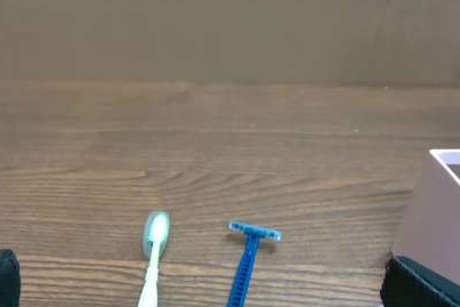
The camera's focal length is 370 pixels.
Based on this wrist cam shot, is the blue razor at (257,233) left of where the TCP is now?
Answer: no
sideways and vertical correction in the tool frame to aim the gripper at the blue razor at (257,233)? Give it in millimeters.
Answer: right by 44 millimeters, then down by 135 millimeters
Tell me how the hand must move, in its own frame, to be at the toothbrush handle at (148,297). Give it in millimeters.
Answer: left by 38 millimeters, then down by 141 millimeters, then forward by 112 millimeters
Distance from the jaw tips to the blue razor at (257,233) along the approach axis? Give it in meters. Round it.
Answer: 0.17 meters
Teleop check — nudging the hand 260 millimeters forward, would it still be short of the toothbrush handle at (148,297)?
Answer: no
